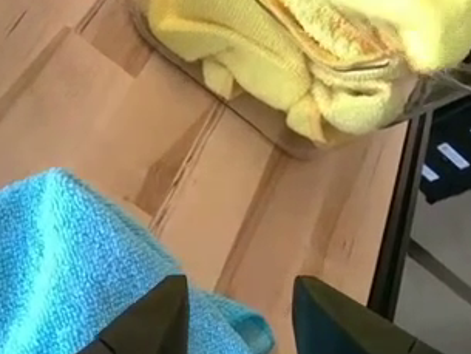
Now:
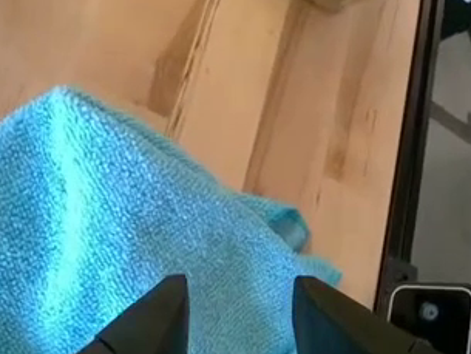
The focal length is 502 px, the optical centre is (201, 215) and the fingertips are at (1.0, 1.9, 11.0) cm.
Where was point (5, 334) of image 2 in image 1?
out of view
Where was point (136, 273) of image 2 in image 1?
[90, 338]
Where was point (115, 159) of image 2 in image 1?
[89, 231]
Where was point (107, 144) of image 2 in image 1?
[84, 217]
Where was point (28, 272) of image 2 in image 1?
out of view
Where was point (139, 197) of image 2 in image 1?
[105, 267]
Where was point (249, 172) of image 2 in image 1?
[221, 279]
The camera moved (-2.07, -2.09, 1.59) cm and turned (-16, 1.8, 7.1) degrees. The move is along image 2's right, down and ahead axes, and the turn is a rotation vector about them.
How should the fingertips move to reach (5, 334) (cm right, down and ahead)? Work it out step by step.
In image 1: out of view, so can't triangulate
Depth by eye ≈ 16.1 cm
Right of the camera = (x - centre x) × depth / focal length = (5 - 201) × 16.1 / 502 = -6.3 cm
Down from the camera = (y - centre y) × depth / focal length = (334 - 215) × 16.1 / 502 = 3.8 cm
From the fingertips = (right, down, depth) - fingertips = (-6.3, 3.8, 16.1) - (1.0, 1.9, 11.0) = (-7.3, 1.9, 5.1) cm
Would the fingertips close on that exact spot? no
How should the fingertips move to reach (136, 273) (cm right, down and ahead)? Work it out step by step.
In image 1: (90, 338)
Lens distortion: small
Corrected for the turn = (90, 338) rotated by (16, -1.8, -7.1) degrees = (84, 209)
Disparity in y = 209 - 273 = -64 px
Pixels from centre = 209 - 215 = -6 px
Depth = (focal length × move down - pixels from centre × move ahead) / disparity = (502 × (-2.09) - (-6) × 1.59) / (-64) = (-1049.18 - (-9.54)) / (-64) = -1039.64 / (-64) = 16.2 cm
Right of the camera = (x - centre x) × depth / focal length = (136 - 201) × 16.2 / 502 = -2.1 cm
Down from the camera = (y - centre y) × depth / focal length = (273 - 215) × 16.2 / 502 = 1.9 cm
From the fingertips = (right, down, depth) - fingertips = (-2.1, 1.9, 16.2) - (1.0, 1.9, 11.0) = (-3.1, 0.0, 5.2) cm
Would the fingertips close on that exact spot? no
